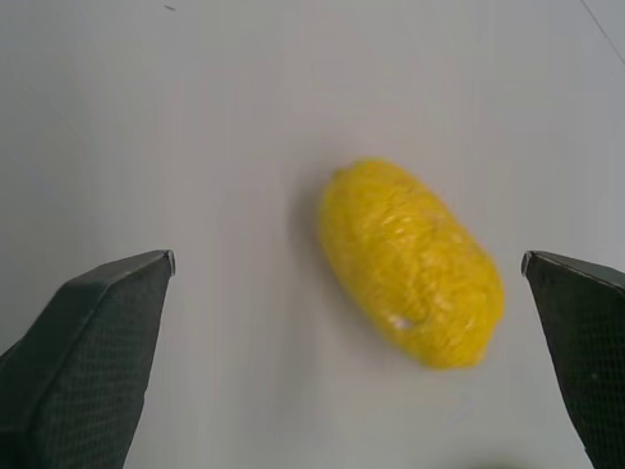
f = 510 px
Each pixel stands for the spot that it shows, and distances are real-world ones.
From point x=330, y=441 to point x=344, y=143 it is 10.5 centimetres.
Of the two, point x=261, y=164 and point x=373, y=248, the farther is point x=261, y=164.
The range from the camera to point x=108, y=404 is 7.1 centimetres.
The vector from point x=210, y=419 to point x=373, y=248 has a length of 7.1 centimetres.
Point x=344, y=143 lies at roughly 19.0 centimetres from the camera.
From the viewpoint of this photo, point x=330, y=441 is 16.4 centimetres away.
